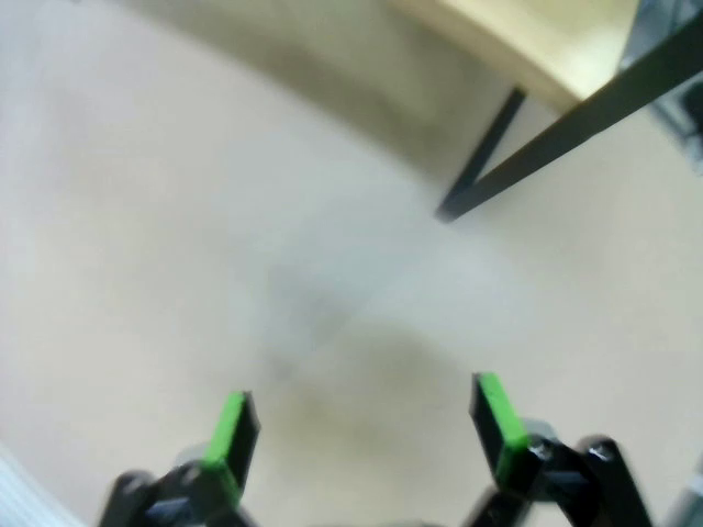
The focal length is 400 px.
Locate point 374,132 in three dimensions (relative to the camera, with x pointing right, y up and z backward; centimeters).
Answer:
(1.5, 9.5, -25.9)

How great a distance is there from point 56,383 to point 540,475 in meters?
0.318

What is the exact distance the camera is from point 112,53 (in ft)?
0.826

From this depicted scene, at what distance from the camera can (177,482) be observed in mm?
82

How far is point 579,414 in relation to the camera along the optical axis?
0.255 meters

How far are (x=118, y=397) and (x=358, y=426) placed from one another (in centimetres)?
17.3

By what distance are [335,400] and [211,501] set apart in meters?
0.169

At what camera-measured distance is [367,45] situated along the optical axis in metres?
0.264

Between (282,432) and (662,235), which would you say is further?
(662,235)

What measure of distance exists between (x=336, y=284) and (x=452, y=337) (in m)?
0.083

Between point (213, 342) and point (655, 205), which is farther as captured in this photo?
point (655, 205)

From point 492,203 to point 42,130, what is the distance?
36.5cm

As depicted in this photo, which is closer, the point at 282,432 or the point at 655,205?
the point at 282,432

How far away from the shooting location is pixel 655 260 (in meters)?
0.266

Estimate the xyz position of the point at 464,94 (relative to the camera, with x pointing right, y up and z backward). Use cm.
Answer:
(8.3, 13.0, -26.6)

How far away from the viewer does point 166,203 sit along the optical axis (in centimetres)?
24.9

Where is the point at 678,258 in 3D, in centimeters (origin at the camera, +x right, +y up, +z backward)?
(29.0, 1.1, -26.7)

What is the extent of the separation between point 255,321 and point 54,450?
0.215 meters

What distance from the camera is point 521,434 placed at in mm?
97

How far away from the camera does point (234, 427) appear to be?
10.8 cm

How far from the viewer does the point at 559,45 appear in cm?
9.8
